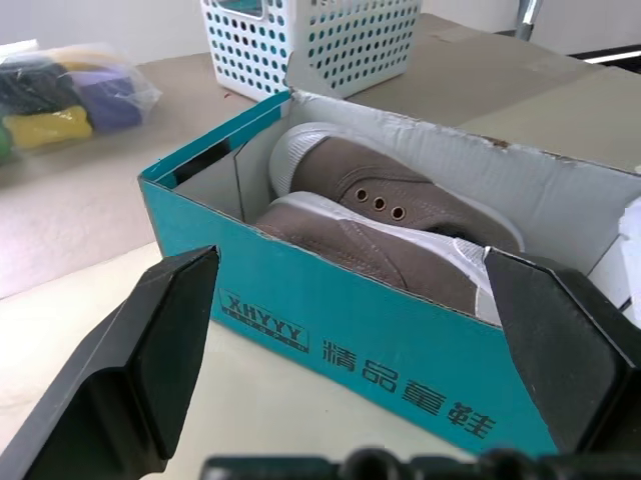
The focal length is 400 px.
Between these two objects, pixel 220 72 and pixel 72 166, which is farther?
pixel 220 72

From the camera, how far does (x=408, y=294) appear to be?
0.442 feet

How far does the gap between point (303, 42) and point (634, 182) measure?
298 millimetres

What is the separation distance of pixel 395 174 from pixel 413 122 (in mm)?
38

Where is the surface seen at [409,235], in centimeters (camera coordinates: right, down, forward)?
(4.2, -0.3, 18.5)

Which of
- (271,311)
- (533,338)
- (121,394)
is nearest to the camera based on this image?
(121,394)

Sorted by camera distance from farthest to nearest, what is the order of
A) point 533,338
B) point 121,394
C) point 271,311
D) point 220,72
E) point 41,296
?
point 220,72, point 41,296, point 271,311, point 533,338, point 121,394

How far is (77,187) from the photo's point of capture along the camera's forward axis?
12.80 inches

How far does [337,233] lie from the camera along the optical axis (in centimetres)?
19.5

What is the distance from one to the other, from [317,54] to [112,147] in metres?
0.222

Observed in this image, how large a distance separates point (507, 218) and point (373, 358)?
0.406 feet

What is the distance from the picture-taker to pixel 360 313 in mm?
154

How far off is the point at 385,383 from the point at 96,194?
10.78 inches

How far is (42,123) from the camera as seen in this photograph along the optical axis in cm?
35.1

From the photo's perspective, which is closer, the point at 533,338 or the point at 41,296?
the point at 533,338

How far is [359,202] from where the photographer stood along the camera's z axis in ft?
0.727

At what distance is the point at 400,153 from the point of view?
24.5 centimetres

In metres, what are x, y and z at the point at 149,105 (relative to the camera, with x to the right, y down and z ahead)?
(-0.171, -0.139, 0.396)

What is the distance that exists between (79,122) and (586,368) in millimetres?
429

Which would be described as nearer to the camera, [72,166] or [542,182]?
[542,182]

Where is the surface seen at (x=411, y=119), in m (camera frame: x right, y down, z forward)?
(0.054, -0.073, 0.232)

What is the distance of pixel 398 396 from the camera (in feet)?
0.591

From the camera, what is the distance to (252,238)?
0.156 metres
